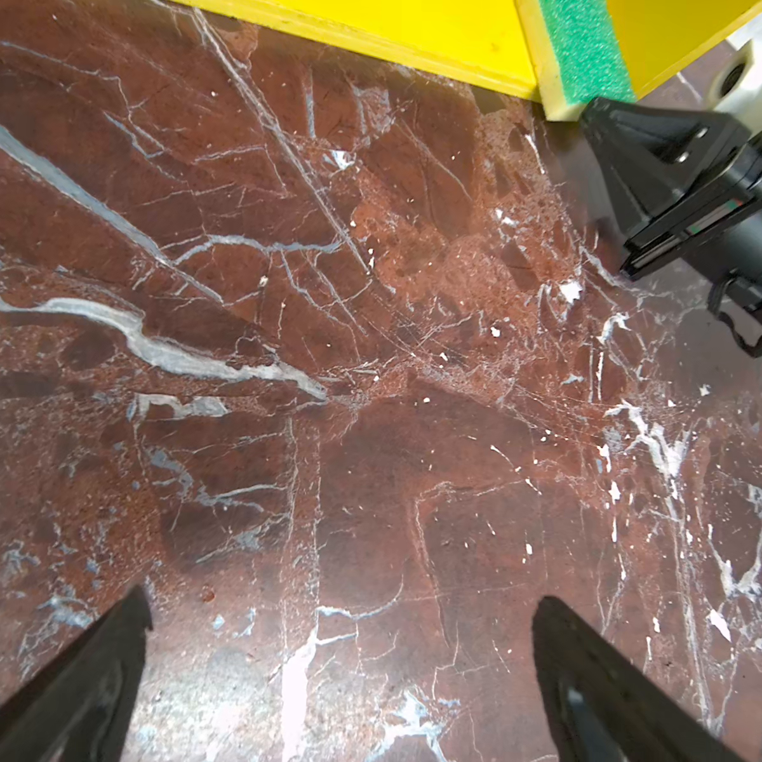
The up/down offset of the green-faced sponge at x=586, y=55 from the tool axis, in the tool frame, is 0.14 metres up.
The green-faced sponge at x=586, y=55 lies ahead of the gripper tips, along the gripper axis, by 0.27 metres.
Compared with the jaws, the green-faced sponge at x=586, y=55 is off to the right.
